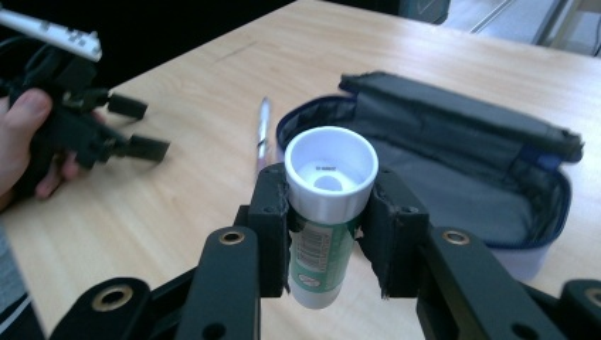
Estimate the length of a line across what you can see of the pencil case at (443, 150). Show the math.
Actual size ≈ 20.6 cm
Opposite edges: (340, 95), (566, 216)
Apparent size = √((566 - 340)² + (216 - 95)²) = 256 px
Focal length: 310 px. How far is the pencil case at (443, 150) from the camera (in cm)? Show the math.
Distance from the camera = focal length × actual size / apparent size = 310 × 20.6 / 256 = 24.9 cm
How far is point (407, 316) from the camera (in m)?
0.199
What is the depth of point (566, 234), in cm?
22.6
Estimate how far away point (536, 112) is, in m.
0.324
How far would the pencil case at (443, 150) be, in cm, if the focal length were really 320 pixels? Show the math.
Distance from the camera = focal length × actual size / apparent size = 320 × 20.6 / 256 = 25.8 cm
